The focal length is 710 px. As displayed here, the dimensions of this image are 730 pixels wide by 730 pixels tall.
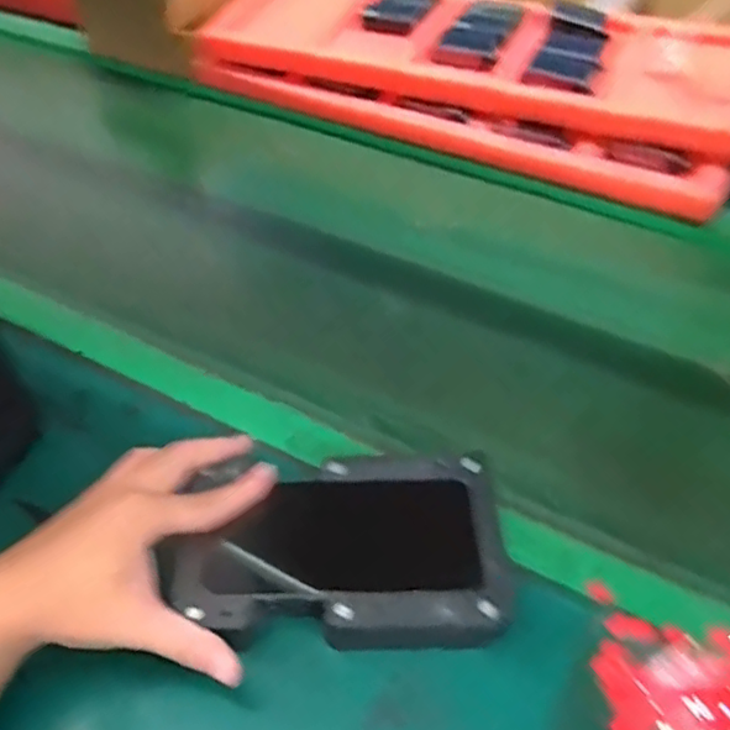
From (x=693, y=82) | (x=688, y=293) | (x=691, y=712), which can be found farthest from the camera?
(x=693, y=82)

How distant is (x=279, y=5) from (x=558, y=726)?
0.832m

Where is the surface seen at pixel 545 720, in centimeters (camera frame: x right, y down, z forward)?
(9.7, 19.3, 38.3)

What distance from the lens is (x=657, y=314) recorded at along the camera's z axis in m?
0.636

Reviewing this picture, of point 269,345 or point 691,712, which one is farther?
point 269,345

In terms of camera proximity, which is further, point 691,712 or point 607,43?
point 607,43

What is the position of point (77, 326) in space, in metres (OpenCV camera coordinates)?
(-0.248, -0.033, 0.592)

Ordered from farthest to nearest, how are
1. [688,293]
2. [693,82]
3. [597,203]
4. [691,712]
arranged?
[693,82], [597,203], [688,293], [691,712]

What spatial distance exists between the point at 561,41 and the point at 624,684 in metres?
0.658

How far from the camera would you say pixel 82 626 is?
1.103 feet

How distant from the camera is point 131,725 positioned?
1.182 feet

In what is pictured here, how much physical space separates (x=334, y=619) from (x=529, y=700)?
0.384ft

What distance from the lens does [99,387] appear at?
0.533 m

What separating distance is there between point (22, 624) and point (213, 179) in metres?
0.588

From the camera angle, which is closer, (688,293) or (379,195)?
(688,293)

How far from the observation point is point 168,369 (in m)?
0.563

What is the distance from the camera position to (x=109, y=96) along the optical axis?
2.959 ft

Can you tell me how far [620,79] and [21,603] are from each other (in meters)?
0.751

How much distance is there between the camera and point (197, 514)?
15.65 inches

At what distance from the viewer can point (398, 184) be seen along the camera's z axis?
2.392 ft

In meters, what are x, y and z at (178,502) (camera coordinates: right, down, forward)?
(-0.108, 0.080, 0.397)

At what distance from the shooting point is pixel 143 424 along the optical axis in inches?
19.97

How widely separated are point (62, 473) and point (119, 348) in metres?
0.135
